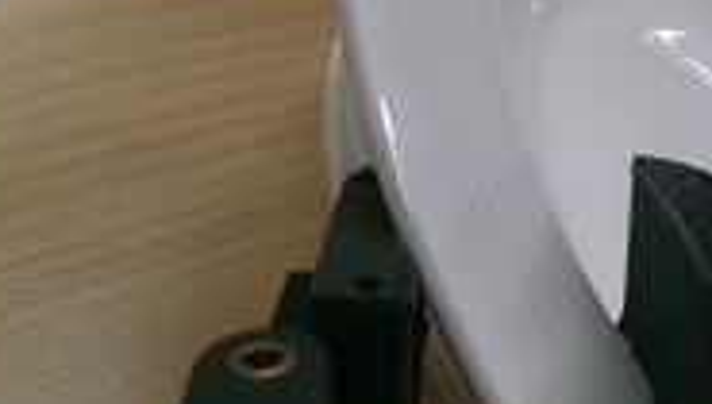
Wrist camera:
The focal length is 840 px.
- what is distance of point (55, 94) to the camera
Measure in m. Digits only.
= 0.179
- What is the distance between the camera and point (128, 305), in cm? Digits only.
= 15.7
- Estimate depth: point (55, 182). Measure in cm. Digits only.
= 16.7
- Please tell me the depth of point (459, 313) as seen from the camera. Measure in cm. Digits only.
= 8.2
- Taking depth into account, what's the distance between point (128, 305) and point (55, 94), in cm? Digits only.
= 5.1
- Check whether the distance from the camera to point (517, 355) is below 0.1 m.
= yes
